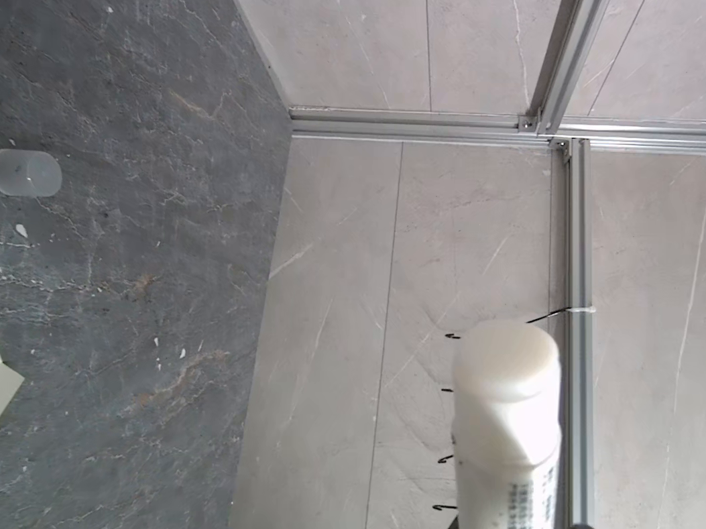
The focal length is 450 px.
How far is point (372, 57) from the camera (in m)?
0.64
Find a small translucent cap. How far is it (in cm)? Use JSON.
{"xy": [25, 173], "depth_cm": 26.2}
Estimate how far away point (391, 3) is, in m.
0.56
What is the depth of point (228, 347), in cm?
57.0
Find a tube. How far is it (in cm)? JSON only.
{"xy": [506, 451], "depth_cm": 9.3}
